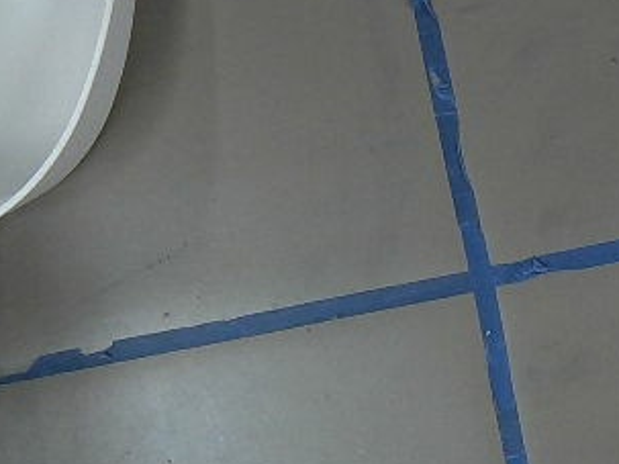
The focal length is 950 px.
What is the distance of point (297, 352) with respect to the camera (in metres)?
0.446

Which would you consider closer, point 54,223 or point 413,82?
point 413,82

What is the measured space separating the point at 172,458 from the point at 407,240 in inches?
6.02

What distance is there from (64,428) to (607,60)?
305 millimetres

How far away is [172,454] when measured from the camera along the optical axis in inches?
18.08

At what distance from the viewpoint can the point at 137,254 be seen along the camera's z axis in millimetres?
454

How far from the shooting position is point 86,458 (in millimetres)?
466

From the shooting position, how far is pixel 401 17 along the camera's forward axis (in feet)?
1.393

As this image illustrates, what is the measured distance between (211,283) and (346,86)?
0.361ft

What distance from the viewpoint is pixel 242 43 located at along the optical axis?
0.437m

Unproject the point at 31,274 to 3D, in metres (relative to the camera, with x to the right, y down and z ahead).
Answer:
(-0.129, 0.020, 0.463)

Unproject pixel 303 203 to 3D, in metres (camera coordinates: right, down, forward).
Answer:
(-0.003, -0.013, 0.439)

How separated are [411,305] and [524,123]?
97mm

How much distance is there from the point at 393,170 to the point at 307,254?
55 mm

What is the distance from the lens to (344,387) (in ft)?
1.455

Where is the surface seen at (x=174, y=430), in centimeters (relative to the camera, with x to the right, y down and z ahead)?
(-6.3, 9.4, 45.8)

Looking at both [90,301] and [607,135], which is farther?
[90,301]

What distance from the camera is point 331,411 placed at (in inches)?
17.53

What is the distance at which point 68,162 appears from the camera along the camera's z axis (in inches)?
17.07

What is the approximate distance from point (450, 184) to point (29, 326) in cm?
20.9
